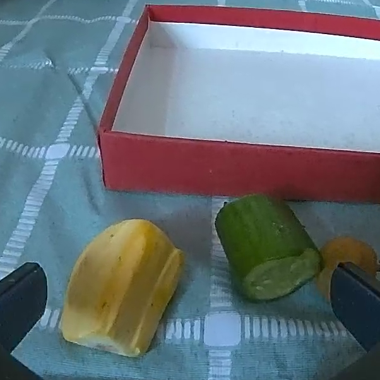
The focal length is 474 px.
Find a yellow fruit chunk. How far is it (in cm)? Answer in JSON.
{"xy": [124, 288], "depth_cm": 15.1}
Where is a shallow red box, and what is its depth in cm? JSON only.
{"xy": [345, 171], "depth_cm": 21.0}
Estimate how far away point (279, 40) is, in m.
0.362
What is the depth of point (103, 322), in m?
0.143
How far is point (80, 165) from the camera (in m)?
0.242
